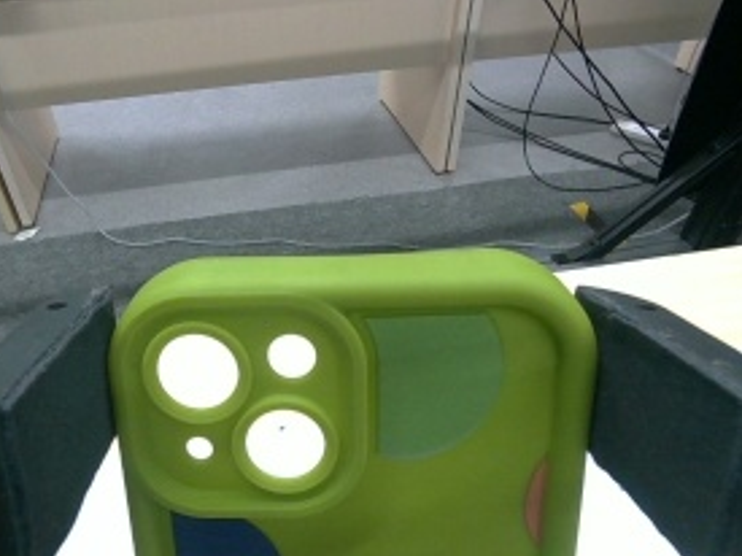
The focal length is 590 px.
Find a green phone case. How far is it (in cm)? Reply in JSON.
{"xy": [354, 392], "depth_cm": 8.6}
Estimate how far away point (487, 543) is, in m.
0.093
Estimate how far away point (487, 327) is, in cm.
8.7
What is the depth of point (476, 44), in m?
1.471
